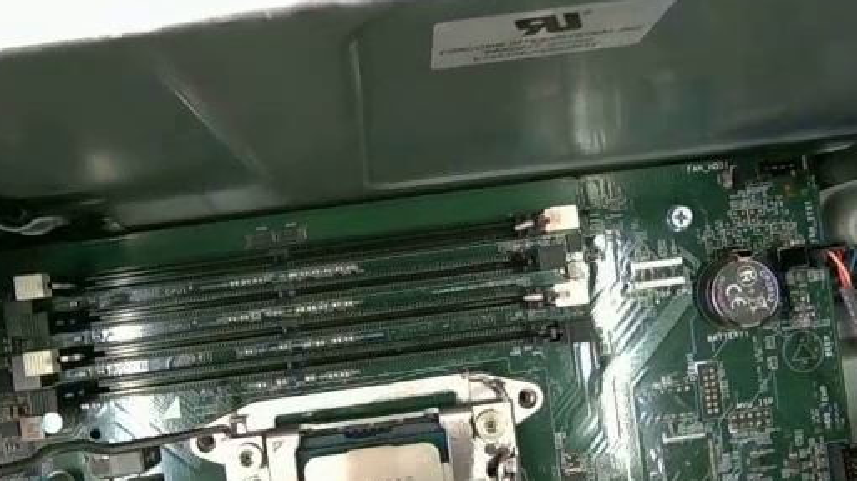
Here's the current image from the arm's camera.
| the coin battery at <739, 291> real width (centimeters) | 2.4 |
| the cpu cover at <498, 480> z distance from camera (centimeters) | 18.7 |
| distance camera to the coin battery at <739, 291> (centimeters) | 19.0 |
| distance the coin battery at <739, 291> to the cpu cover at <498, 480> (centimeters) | 8.8 |
